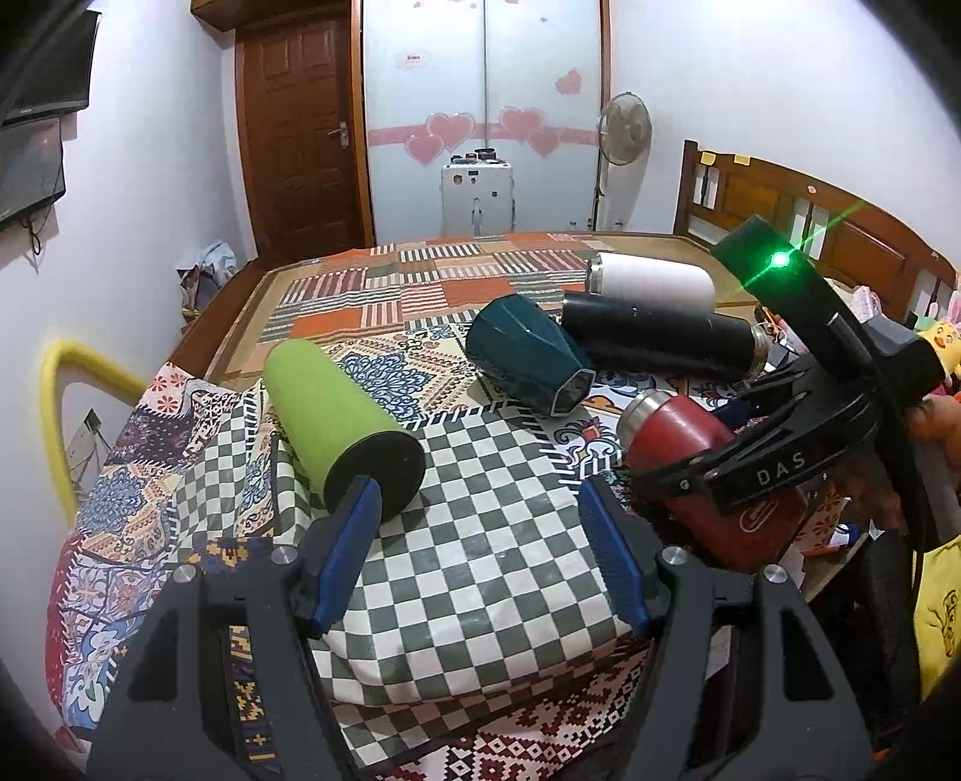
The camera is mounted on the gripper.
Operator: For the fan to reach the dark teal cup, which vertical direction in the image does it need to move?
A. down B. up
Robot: A
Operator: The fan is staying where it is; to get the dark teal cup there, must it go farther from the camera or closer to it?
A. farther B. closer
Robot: A
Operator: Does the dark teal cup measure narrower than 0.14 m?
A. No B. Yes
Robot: B
